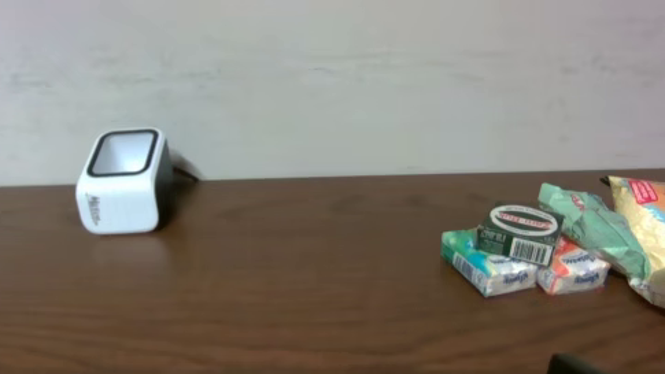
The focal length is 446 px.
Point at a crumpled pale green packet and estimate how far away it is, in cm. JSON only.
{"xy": [593, 221], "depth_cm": 38.5}
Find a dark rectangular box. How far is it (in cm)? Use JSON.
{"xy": [527, 226], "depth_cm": 37.9}
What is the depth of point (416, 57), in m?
0.533
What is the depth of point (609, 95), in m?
0.547
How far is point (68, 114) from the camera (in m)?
0.590
